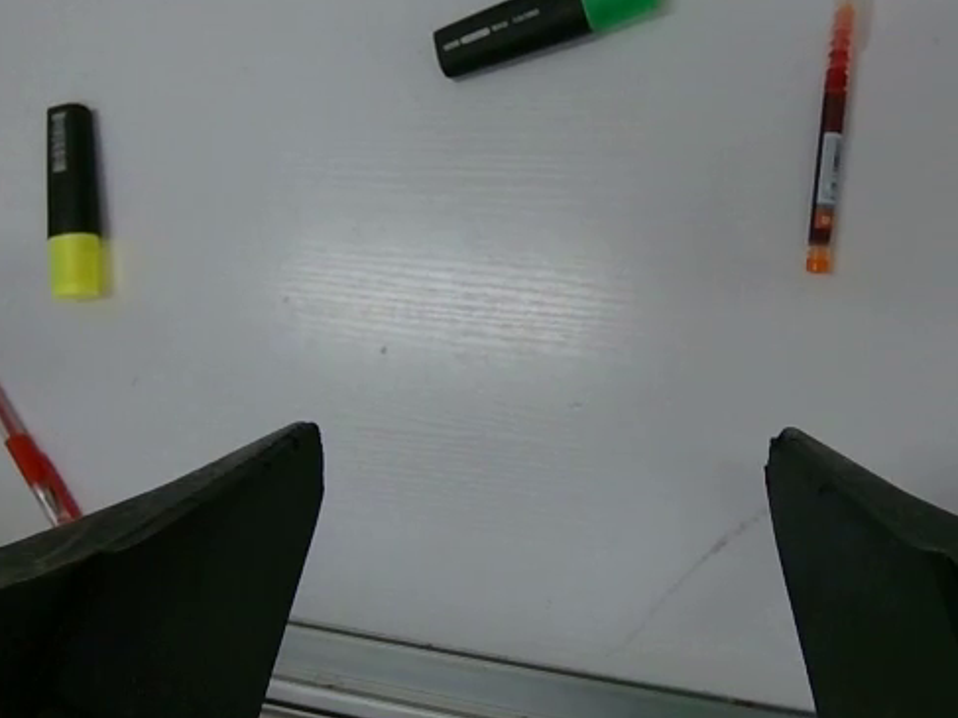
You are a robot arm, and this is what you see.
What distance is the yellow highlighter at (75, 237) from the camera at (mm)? 403 mm
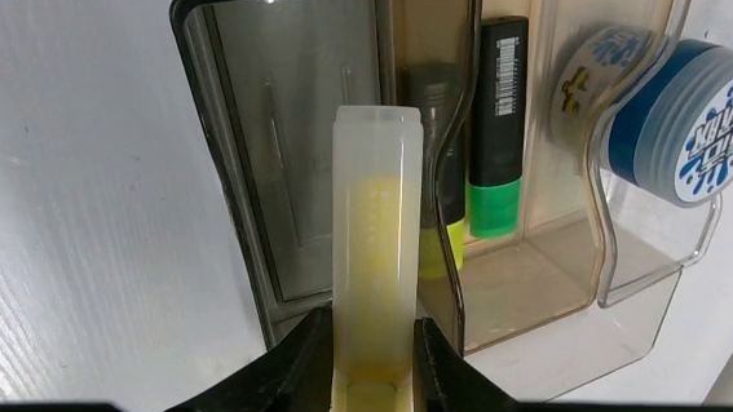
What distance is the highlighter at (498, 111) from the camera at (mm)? 224 mm
